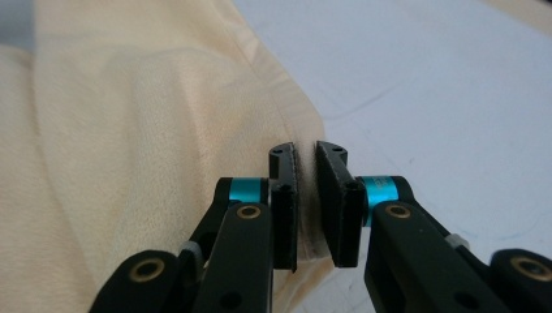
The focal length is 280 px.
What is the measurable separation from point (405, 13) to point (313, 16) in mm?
94

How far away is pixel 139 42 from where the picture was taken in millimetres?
245

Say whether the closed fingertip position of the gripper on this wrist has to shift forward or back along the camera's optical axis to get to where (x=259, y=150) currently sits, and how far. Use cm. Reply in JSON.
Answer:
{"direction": "forward", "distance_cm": 2.5}

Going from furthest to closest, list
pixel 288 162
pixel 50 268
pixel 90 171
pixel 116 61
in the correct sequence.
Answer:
pixel 116 61, pixel 90 171, pixel 50 268, pixel 288 162

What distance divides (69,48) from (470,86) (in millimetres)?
354

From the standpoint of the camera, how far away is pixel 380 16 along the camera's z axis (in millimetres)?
288

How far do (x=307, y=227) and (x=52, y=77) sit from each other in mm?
266

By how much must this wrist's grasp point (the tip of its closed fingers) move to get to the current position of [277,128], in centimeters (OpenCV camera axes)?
(-0.8, -2.0, 2.8)

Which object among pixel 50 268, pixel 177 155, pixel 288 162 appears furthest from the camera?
pixel 50 268

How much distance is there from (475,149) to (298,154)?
158mm

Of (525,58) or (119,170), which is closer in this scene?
(119,170)

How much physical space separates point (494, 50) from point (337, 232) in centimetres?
27.5

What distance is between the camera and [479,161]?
0.659 feet

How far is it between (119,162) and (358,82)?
0.657ft

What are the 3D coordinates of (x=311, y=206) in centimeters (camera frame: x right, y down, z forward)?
(1.4, 1.9, 10.6)

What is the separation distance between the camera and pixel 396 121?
0.223 m

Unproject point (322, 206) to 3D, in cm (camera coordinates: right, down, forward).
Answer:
(1.6, 1.8, 9.9)

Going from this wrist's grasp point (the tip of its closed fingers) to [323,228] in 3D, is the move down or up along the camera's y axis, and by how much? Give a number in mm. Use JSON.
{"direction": "down", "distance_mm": 18}

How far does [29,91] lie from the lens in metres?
0.242

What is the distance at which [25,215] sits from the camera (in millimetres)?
195

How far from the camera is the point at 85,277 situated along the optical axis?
0.173 m

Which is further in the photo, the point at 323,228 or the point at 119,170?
the point at 119,170

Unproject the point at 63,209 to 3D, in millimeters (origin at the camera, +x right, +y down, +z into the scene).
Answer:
(-148, 37, 196)

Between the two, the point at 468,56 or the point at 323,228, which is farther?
the point at 468,56

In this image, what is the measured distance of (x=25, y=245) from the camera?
0.185 meters

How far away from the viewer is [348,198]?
7.7 cm

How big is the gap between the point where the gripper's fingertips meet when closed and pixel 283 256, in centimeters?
4.0
